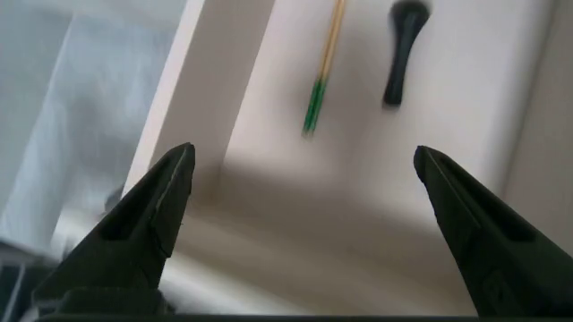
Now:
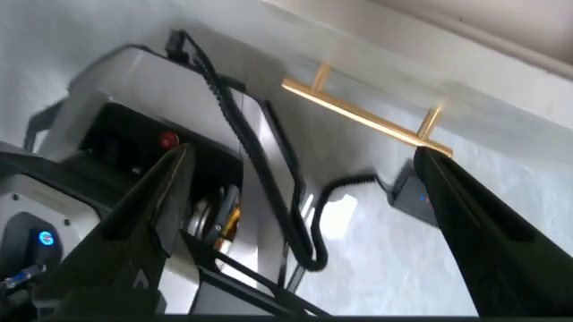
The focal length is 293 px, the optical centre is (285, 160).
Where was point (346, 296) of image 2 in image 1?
out of view
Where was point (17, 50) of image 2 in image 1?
[55, 203]
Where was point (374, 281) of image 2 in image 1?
out of view
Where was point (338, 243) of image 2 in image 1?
out of view
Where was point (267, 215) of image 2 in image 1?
out of view
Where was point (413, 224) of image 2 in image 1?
out of view
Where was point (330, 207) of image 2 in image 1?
out of view
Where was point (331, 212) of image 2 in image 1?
out of view
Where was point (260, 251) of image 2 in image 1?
out of view
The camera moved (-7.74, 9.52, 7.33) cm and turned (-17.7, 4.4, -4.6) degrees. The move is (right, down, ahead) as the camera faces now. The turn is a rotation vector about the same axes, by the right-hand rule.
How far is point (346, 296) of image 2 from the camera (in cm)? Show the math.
In image 1: out of view, so can't triangulate
Estimated depth ≈ 82.7 cm
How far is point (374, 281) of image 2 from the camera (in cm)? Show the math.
In image 1: out of view, so can't triangulate
Estimated depth ≈ 79.2 cm
